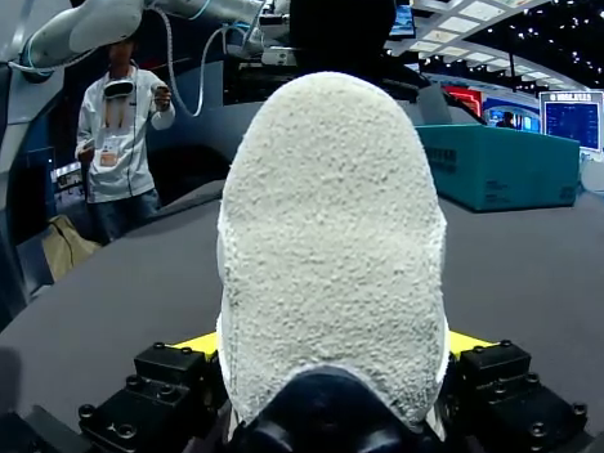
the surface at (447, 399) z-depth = 6.5cm
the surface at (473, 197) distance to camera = 37.7cm
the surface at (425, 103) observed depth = 79.3cm
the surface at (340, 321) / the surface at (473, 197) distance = 42.0cm
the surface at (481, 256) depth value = 23.3cm
